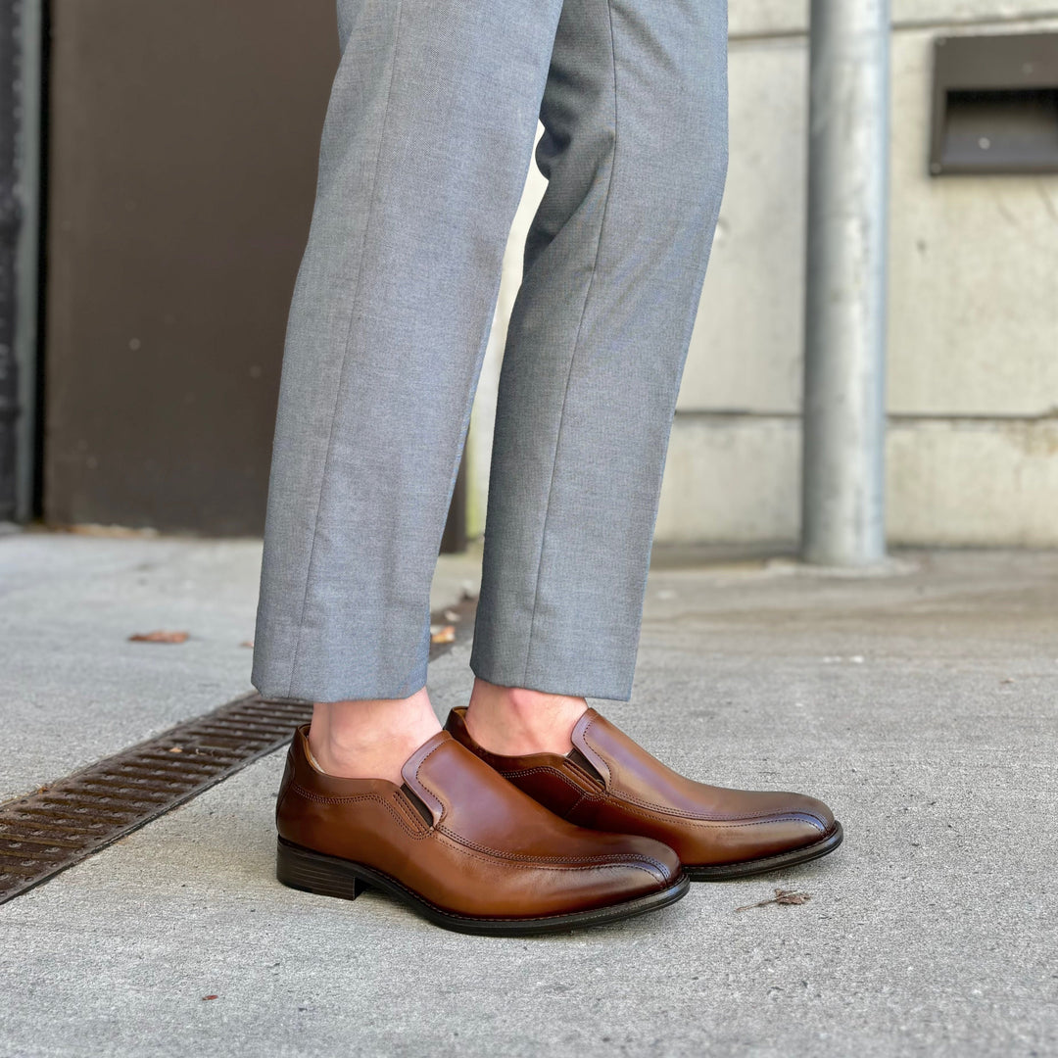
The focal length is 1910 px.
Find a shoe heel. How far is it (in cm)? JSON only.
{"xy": [315, 872], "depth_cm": 137.0}
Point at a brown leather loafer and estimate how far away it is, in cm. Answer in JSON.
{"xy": [460, 845], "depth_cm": 132.2}
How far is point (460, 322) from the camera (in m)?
1.33
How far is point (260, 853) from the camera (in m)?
1.46
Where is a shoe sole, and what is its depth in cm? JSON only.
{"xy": [364, 876], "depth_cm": 135.8}
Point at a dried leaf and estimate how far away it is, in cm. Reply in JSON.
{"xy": [780, 899], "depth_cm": 136.4}
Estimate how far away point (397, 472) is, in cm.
131.0
